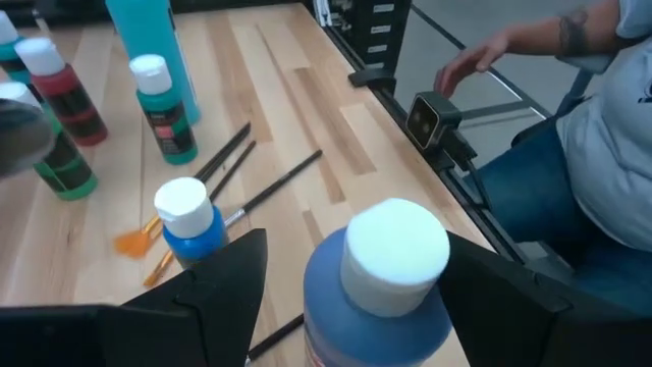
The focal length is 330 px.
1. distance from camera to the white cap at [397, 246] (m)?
0.094 m
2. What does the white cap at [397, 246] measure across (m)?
0.028 m
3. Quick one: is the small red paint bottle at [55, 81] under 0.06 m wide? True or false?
true
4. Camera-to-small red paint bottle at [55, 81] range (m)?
0.289 m
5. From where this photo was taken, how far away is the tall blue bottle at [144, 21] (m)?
0.276 m
